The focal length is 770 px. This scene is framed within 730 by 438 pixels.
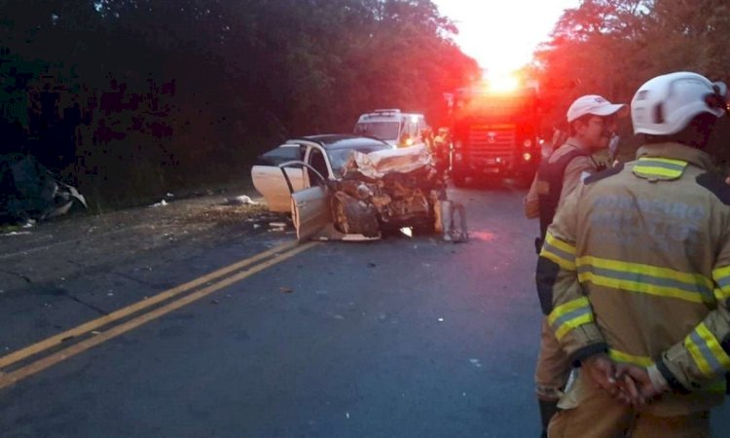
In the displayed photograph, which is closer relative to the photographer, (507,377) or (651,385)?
(651,385)

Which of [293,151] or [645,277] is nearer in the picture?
[645,277]

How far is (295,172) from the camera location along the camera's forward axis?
13555 mm

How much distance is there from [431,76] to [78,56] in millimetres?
36219

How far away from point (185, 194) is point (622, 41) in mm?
19572

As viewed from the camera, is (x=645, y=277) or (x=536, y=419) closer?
(x=645, y=277)

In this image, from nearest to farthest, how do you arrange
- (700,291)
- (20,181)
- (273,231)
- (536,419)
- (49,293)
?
(700,291) < (536,419) < (49,293) < (273,231) < (20,181)

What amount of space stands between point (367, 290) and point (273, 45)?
18202mm

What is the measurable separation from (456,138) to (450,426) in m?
16.6

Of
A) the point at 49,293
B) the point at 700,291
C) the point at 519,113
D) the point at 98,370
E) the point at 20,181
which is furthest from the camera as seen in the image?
the point at 519,113

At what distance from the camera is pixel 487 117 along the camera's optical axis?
797 inches

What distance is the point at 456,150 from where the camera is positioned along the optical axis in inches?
812

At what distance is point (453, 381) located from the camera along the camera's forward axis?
5348mm

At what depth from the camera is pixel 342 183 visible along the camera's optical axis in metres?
11.7

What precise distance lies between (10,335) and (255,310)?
2159mm

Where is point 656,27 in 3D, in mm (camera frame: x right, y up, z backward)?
(10547, 6920, -27688)

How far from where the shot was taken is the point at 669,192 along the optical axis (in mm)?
2307

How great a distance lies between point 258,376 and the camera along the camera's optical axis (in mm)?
5445

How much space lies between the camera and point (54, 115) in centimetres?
1981

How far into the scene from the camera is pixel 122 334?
21.5ft

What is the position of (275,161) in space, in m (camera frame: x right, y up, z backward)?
(-1.61, 1.05, -13.83)

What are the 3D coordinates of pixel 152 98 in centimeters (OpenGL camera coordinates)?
(-660, 373, -2377)

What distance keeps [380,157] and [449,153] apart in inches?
487
